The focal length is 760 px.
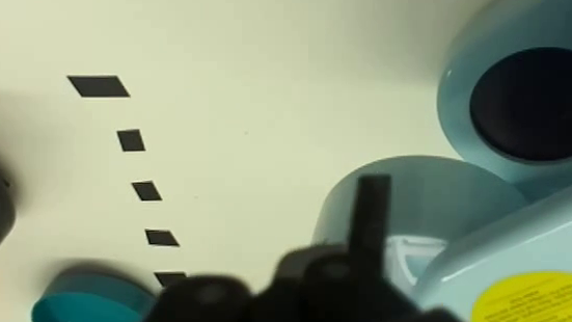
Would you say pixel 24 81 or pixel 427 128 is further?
pixel 24 81

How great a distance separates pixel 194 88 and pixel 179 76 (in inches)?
0.52

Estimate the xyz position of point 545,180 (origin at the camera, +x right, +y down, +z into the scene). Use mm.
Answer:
(165, 13, 468)

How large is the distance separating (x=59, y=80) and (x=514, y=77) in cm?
31.3

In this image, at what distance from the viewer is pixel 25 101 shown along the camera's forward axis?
0.574 m

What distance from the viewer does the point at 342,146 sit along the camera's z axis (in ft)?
1.761

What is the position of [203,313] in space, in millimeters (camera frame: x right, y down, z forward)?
(-12, 22, 118)

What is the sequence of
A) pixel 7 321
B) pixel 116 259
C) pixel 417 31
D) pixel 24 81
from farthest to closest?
pixel 7 321
pixel 116 259
pixel 24 81
pixel 417 31

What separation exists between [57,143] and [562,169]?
36.5 cm

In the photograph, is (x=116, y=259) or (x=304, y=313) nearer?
(x=304, y=313)

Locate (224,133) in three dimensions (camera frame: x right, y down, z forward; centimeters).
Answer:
(-4.2, -2.0, 55.4)

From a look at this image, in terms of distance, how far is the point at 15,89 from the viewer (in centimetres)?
56.9

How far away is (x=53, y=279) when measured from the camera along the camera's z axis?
27.83 inches

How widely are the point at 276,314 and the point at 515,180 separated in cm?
38.8

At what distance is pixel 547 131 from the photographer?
445mm

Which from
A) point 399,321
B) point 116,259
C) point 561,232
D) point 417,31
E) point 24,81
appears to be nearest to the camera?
point 399,321

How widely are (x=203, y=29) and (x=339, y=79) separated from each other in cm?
9.2

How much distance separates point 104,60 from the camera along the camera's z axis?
0.534 meters

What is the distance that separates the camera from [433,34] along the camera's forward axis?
460 mm

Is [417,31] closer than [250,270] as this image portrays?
Yes

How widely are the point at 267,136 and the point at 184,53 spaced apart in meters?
0.082

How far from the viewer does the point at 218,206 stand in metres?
0.605

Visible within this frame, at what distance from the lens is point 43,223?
0.662 metres
